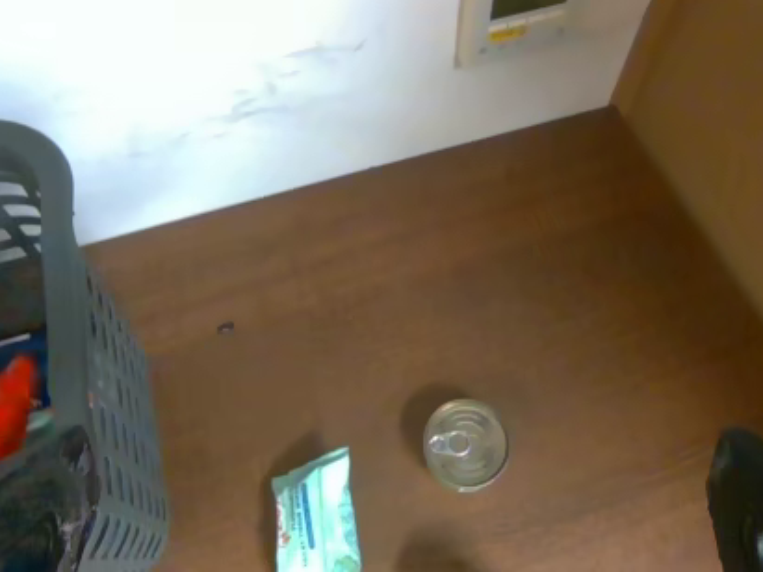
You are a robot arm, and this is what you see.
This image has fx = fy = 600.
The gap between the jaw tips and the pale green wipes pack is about 439 mm.
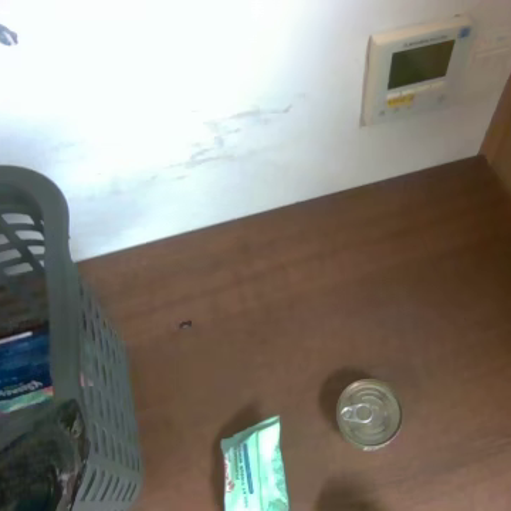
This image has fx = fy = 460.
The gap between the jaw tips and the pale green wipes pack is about 439 mm.
